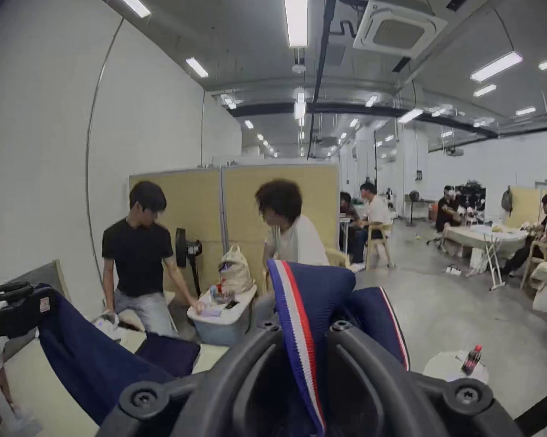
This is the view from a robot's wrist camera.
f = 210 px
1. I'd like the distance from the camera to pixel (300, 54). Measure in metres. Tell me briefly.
4.84 m from the camera.
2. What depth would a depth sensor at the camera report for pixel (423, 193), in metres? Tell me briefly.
5.94 m, roughly.
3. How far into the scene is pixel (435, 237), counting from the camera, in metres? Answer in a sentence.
Pixel (435, 237) sits about 3.75 m away.
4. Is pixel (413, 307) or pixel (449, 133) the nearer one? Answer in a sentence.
The nearer one is pixel (413, 307).
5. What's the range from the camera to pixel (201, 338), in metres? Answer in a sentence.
The camera is 1.42 m from pixel (201, 338).
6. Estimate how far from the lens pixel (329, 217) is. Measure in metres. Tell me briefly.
Around 1.63 m.
